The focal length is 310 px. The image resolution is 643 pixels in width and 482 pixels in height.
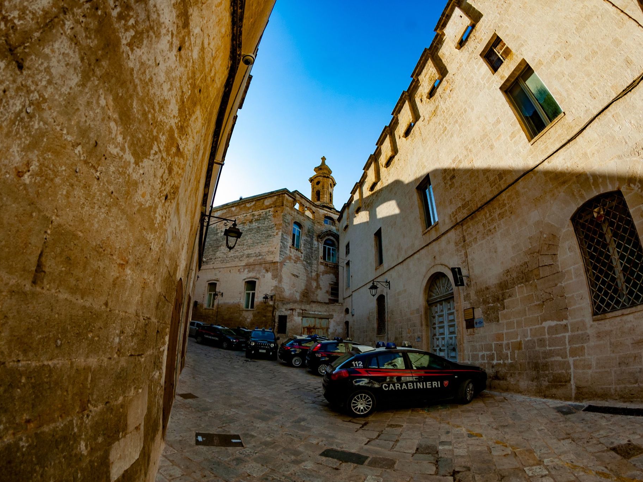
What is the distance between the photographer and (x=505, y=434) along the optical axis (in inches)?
186

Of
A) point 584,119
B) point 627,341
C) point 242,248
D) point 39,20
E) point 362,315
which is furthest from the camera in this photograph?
point 242,248

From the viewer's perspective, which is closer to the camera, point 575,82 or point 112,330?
point 112,330

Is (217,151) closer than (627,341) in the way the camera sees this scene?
No

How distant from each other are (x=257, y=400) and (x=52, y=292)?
700 centimetres

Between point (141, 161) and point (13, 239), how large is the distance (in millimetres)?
962

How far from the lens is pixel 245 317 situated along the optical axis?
884 inches

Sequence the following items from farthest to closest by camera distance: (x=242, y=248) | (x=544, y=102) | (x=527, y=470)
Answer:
(x=242, y=248)
(x=544, y=102)
(x=527, y=470)

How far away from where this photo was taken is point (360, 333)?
17.0m

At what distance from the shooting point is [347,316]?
20.1 m

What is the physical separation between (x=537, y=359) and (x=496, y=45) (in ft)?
27.4

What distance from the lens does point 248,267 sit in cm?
2380

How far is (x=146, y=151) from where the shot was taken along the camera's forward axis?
6.37 ft

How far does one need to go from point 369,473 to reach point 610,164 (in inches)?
259

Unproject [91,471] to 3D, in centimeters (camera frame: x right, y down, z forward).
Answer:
(-116, 116, 153)

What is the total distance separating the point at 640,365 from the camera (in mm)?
4960

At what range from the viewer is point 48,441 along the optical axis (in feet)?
4.03

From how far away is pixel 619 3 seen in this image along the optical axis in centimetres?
568

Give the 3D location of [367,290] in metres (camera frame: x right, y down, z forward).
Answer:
(2.48, 2.69, 16.82)

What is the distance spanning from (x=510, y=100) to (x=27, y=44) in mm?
10118

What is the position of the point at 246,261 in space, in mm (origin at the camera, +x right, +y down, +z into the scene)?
(-5847, 1625, 24001)

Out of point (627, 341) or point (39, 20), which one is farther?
point (627, 341)

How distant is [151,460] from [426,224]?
36.1ft
